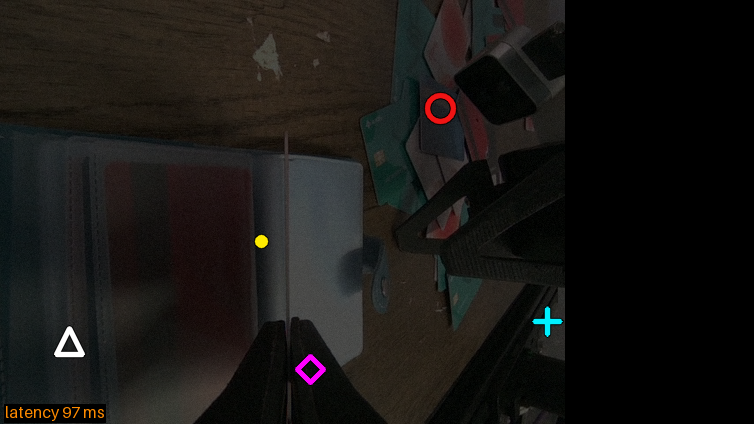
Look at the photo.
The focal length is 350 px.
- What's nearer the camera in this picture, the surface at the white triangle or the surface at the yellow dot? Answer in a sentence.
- Of the surface at the white triangle and the surface at the yellow dot, the lower depth value goes to the surface at the white triangle.
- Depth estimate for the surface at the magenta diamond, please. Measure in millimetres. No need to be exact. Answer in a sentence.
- The surface at the magenta diamond is at a depth of 64 mm.
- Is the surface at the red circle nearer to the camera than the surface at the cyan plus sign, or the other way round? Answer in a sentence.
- Of the surface at the red circle and the surface at the cyan plus sign, the one nearer the lens is the surface at the red circle.
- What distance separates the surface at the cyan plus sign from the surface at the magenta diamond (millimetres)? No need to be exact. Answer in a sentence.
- Taking depth into account, the surface at the cyan plus sign and the surface at the magenta diamond are 677 mm apart.
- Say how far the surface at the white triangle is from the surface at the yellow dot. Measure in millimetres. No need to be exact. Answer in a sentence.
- A straight line from the surface at the white triangle to the surface at the yellow dot would be 60 mm long.
